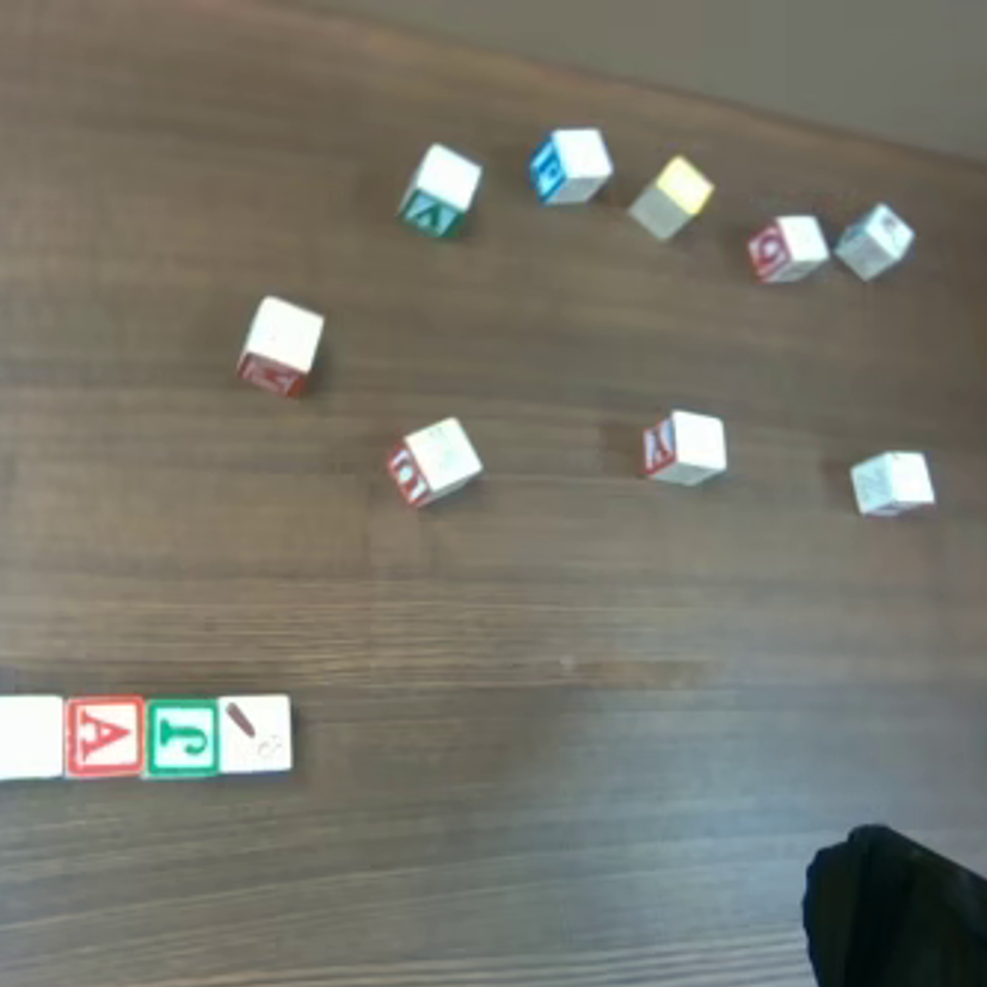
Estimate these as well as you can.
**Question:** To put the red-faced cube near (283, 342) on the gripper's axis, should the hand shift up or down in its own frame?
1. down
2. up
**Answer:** 1

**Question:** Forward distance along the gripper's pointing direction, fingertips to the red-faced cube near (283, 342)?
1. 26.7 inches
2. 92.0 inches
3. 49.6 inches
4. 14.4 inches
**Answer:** 4

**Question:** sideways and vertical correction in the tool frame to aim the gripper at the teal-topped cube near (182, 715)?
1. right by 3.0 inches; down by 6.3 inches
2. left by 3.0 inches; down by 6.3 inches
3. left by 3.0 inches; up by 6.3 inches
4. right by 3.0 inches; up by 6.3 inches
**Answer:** 2

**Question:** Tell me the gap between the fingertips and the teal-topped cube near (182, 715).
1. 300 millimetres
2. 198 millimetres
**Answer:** 1

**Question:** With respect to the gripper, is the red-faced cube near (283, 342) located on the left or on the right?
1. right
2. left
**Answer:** 2

